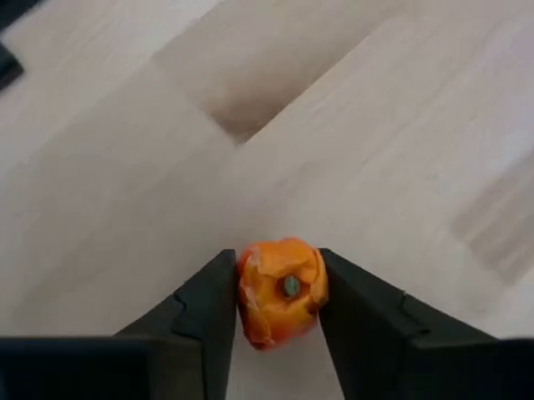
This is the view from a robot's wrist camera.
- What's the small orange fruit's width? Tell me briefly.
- About 2.2 centimetres across.
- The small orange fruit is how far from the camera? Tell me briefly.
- About 8.9 centimetres.
